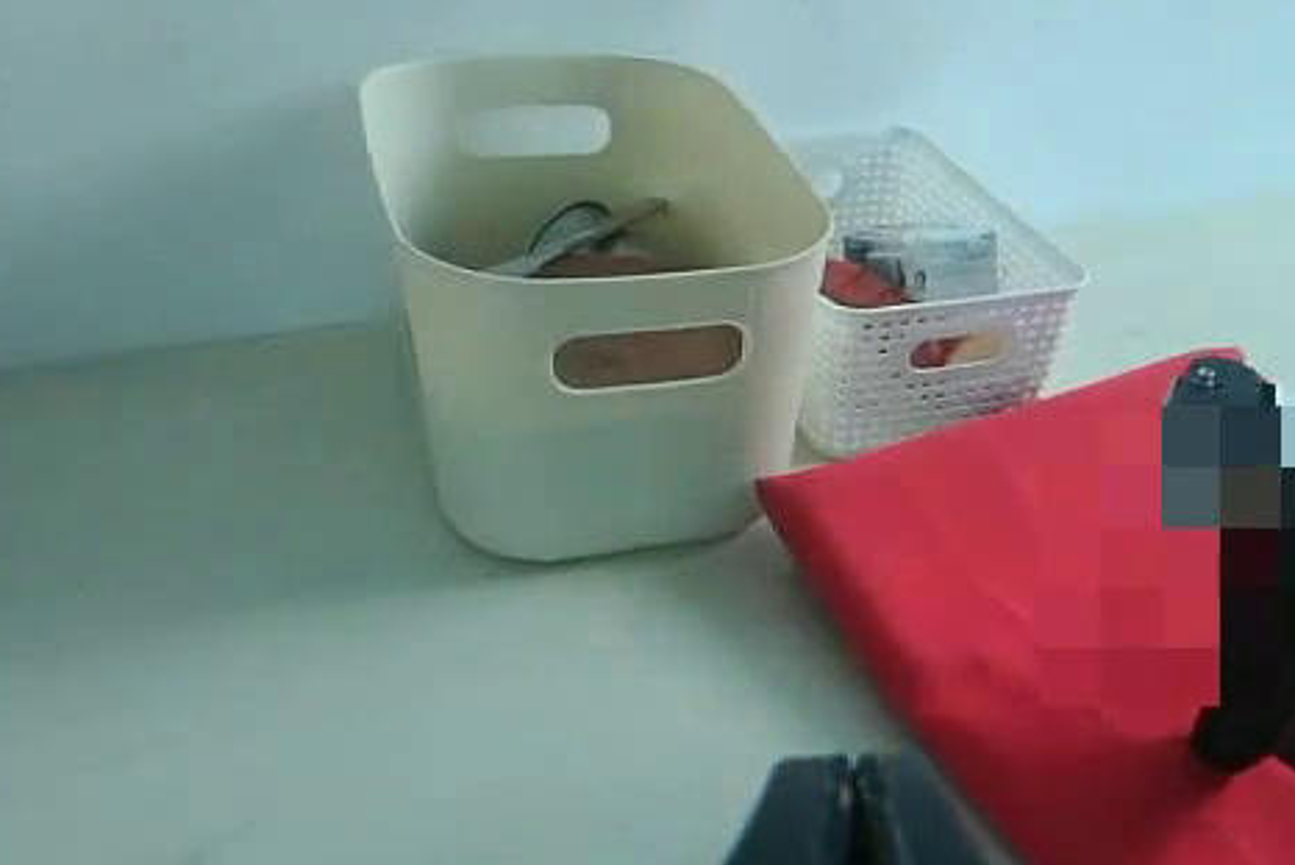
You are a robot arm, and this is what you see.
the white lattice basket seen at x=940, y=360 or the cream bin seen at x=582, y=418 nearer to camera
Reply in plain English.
The closer one is the cream bin.
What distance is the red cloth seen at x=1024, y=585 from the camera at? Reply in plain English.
That's 60 cm.
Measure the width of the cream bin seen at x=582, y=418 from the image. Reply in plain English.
I'd estimate 17 cm.
